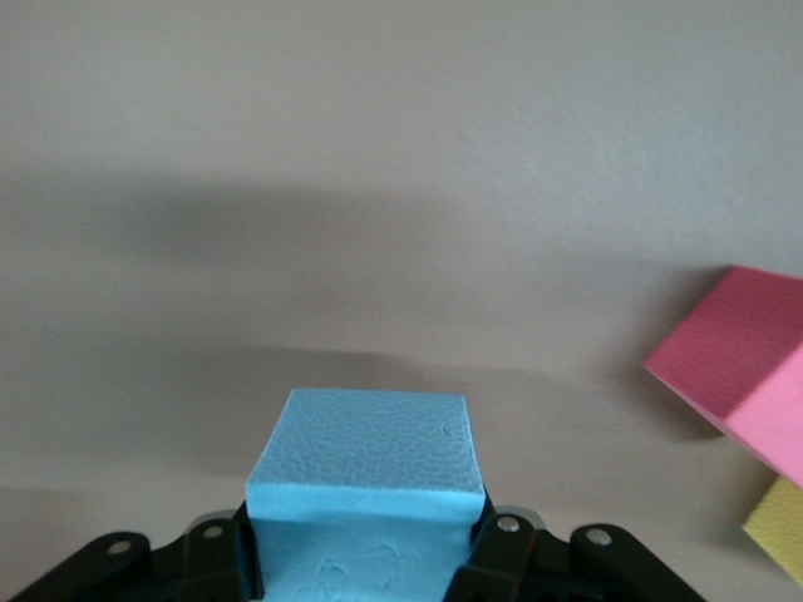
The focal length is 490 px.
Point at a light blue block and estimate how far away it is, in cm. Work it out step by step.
Location: (366, 492)
Endpoints: (246, 495), (484, 495)
Size in pixels = 484 - 246 = 238 px
Physical size ≈ 6.0 cm
Depth = focal length * physical size / size in pixels = 490 * 6.0 / 238 = 12.4 cm
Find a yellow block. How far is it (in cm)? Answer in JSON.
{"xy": [773, 526], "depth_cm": 22.6}
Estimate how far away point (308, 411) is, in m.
0.157
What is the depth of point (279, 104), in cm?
19.9
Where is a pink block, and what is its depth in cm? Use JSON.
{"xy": [732, 358], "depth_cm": 18.2}
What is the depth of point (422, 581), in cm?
13.1
